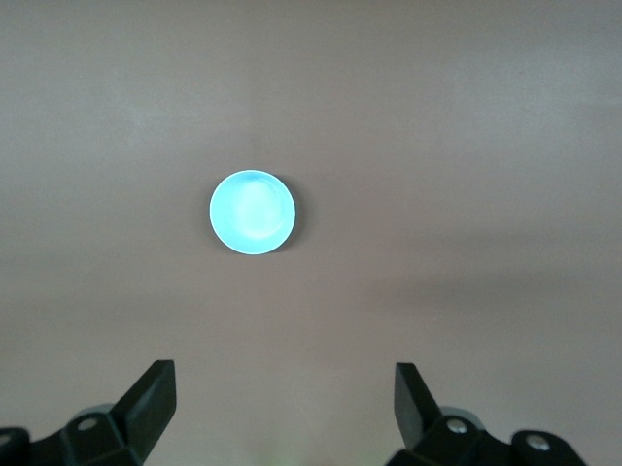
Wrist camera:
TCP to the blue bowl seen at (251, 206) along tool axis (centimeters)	40.9
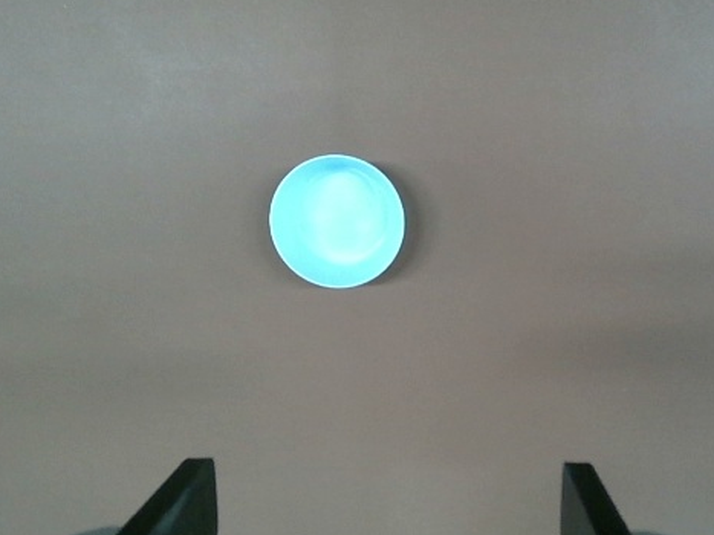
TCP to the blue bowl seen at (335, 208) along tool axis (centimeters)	40.7
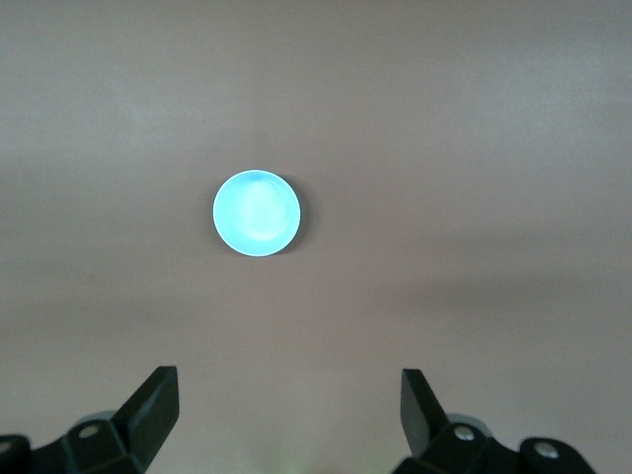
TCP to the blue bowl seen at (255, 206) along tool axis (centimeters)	40.8
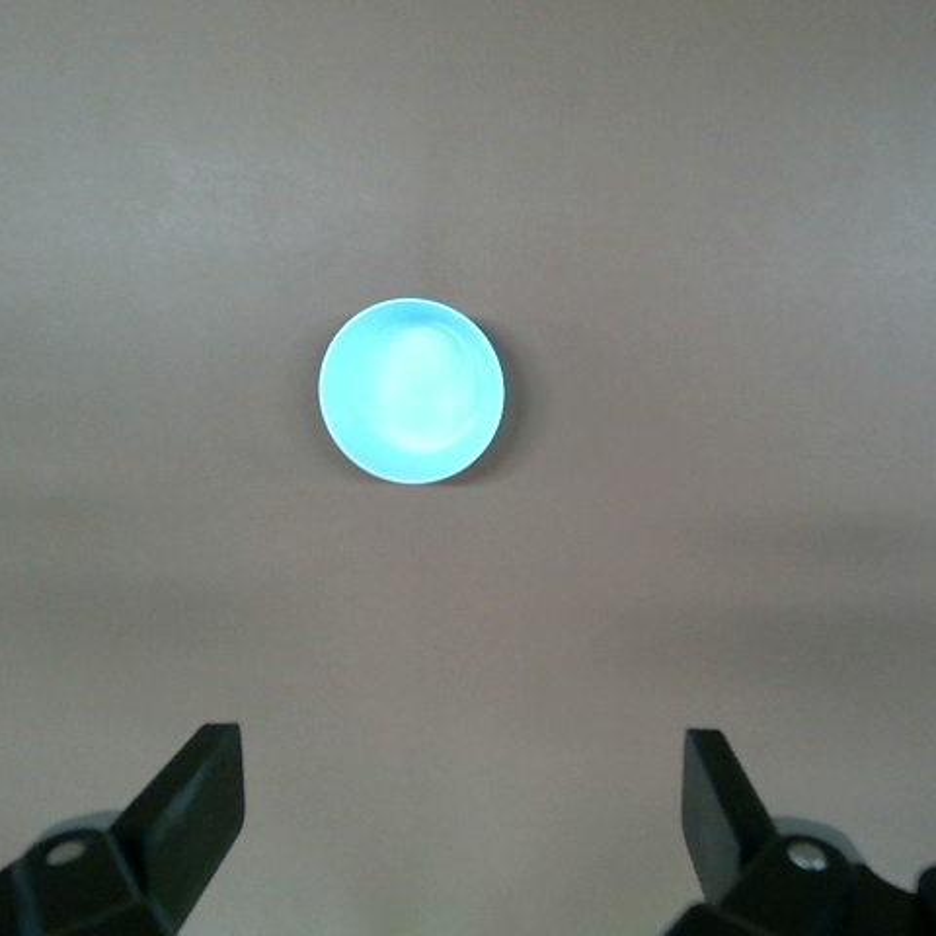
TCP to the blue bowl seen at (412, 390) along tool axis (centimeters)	37.0
